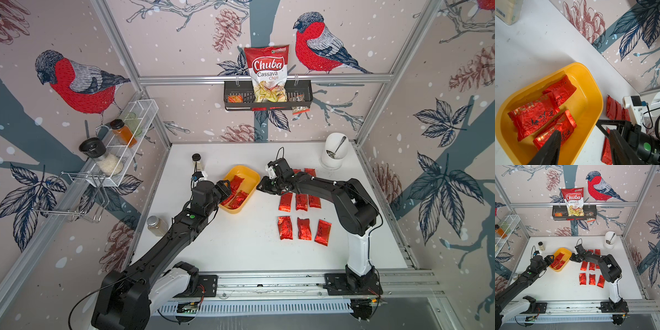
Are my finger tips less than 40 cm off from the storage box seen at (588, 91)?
Yep
